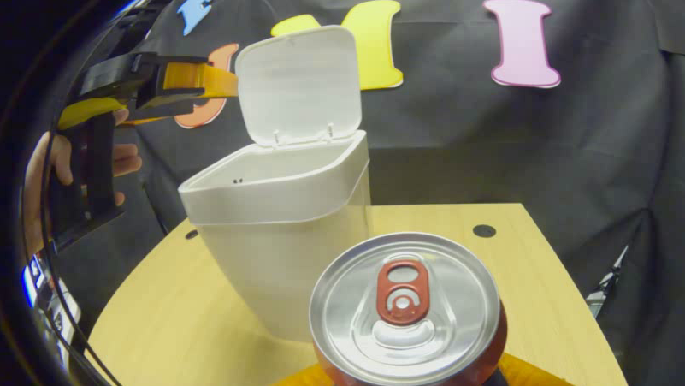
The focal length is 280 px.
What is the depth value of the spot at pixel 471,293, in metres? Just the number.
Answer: 0.083
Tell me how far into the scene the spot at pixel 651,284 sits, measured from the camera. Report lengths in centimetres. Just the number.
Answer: 34.4
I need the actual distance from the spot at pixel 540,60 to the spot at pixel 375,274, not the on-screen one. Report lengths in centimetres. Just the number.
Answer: 64.5
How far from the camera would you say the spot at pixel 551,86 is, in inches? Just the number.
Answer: 17.1
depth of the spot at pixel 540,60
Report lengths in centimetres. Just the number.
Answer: 42.6
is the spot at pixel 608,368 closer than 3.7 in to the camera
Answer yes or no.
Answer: no
